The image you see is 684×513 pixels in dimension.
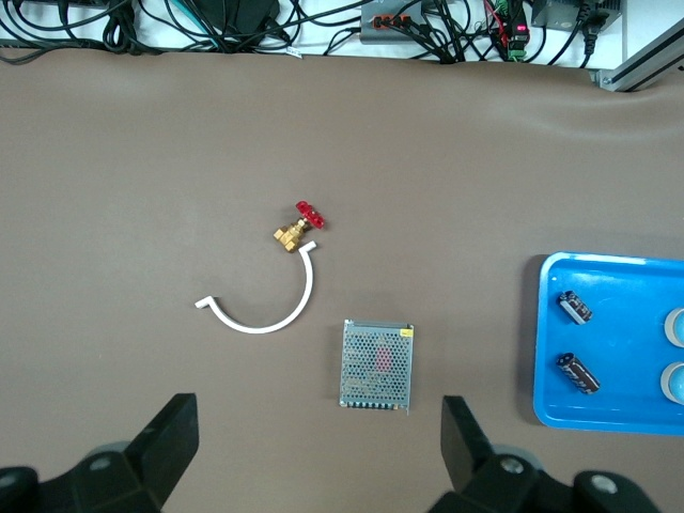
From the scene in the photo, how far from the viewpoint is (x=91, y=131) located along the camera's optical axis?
637mm

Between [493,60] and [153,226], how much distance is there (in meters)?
0.602

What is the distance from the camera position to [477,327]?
25.32 inches

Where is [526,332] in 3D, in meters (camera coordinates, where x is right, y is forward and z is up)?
(0.283, 0.646, -0.112)

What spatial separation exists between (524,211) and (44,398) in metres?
0.789

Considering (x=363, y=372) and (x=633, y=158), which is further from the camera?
(x=633, y=158)

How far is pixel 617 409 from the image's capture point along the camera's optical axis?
63.6 centimetres

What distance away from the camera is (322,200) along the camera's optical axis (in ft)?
2.116

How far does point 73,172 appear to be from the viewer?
63.3cm

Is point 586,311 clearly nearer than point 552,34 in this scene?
Yes

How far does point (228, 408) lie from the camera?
62.3 cm

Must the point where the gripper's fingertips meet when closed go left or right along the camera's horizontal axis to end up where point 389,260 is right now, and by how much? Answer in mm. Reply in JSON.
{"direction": "right", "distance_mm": 79}

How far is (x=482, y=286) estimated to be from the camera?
64.7 cm

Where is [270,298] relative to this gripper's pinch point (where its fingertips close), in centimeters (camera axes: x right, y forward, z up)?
(-10.3, 46.9, 0.5)

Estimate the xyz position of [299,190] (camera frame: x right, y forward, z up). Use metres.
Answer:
(-0.071, 0.644, 0.109)

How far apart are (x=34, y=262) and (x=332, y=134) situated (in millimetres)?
496

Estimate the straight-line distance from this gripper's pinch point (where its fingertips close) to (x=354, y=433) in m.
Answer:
0.505

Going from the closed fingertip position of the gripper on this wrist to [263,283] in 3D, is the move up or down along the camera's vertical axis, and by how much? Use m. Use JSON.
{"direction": "up", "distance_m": 0.028}

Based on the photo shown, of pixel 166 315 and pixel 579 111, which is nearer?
pixel 166 315

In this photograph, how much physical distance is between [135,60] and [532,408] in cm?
82.7

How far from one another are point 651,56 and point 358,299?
21.37 inches

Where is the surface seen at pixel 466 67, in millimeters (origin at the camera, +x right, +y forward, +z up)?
(196, 666, 313)

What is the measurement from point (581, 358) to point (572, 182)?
0.280 metres

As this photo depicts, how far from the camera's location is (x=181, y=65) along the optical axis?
2.126 ft

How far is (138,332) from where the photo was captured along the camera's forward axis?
624mm
